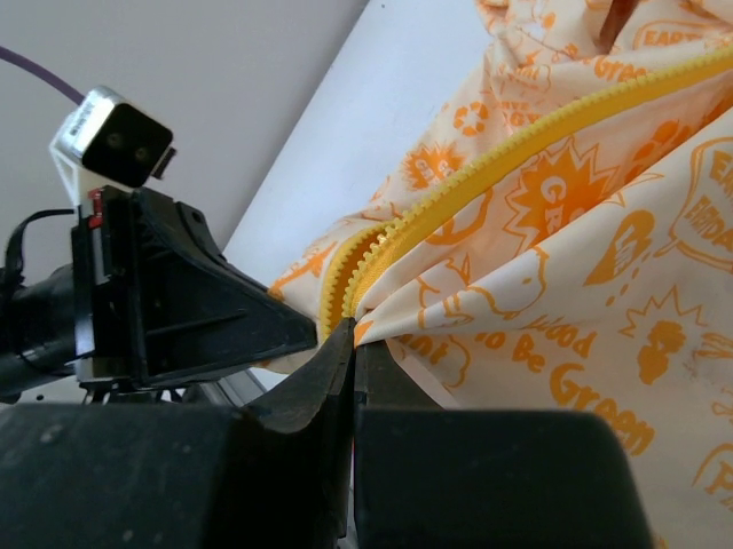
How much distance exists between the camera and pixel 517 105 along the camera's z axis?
0.319m

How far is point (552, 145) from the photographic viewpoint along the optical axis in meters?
0.158

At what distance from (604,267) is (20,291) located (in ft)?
0.928

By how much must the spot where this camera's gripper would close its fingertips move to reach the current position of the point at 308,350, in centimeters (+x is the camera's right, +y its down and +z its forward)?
(-2.5, 1.7, 5.5)

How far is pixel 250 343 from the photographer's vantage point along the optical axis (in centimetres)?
20.4

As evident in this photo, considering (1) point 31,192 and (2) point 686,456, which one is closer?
(2) point 686,456

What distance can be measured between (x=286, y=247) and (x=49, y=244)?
0.366 meters

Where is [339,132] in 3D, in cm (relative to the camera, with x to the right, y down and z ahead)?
(-5.7, -21.3, 68.8)

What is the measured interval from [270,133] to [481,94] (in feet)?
1.876

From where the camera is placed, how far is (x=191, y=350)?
21.0 cm

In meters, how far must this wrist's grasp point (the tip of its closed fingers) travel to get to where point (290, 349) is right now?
0.062

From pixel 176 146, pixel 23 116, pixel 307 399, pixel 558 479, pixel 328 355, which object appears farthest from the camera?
pixel 176 146

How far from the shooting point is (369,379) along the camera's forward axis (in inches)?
3.62

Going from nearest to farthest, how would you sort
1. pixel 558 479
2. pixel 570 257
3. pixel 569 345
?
pixel 558 479 < pixel 570 257 < pixel 569 345

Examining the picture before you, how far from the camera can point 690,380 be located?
167mm

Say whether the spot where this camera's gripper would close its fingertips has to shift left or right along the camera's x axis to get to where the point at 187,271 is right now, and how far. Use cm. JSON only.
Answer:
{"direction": "left", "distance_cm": 8.6}

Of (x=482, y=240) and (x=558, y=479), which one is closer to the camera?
(x=558, y=479)

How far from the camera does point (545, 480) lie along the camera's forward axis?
3.0cm

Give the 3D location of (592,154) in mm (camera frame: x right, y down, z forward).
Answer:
(78, -42, 161)

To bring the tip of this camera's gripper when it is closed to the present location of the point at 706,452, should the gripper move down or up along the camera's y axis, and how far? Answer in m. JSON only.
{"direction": "down", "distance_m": 0.048}

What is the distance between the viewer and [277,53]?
80.6cm

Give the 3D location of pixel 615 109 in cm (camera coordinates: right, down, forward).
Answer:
(8.6, -5.9, 16.1)

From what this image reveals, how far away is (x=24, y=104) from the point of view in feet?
2.036

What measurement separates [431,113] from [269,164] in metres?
0.412

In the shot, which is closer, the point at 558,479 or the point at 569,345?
the point at 558,479

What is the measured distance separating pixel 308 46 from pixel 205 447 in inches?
36.25
